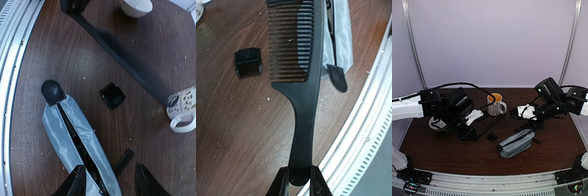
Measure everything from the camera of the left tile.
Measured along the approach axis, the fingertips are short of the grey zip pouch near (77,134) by 10 cm.
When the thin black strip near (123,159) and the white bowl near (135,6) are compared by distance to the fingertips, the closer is the thin black strip.
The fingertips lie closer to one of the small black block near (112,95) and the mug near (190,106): the small black block.
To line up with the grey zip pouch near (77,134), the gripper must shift left.
